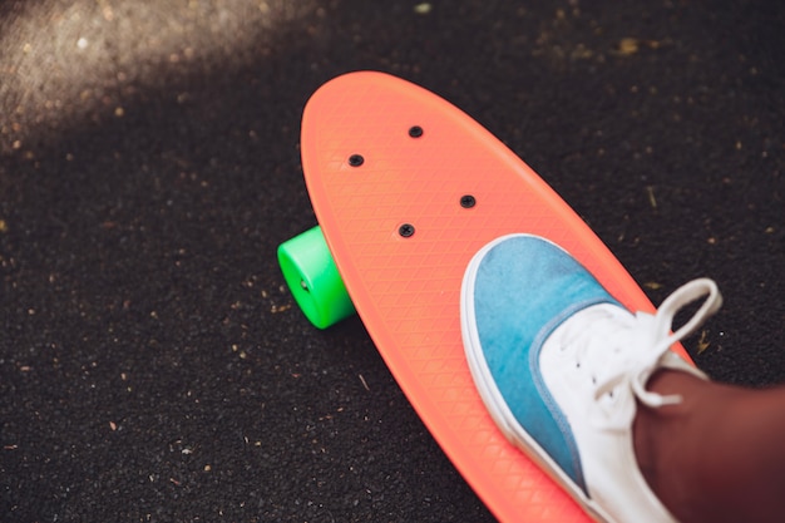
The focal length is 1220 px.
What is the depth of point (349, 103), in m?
0.771
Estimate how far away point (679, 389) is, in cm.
59.2
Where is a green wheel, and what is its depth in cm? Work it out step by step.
Position in the image: (315, 279)
Opposite edges: (295, 236), (334, 324)
Size in pixels = sqrt((334 - 295)^2 + (324 - 236)^2) = 96 px
Actual size: about 5.9 cm
Distance = focal length * actual size / size in pixels = 1220 * 5.9 / 96 = 75.0 cm
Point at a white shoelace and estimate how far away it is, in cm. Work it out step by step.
Position in the image: (638, 343)
Opposite edges: (587, 371), (720, 295)
Size in pixels = sqrt((720 - 587)^2 + (371 - 295)^2) = 153 px
Actual size: about 7.7 cm
Distance = focal length * actual size / size in pixels = 1220 * 7.7 / 153 = 61.4 cm
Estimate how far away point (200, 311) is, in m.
0.795
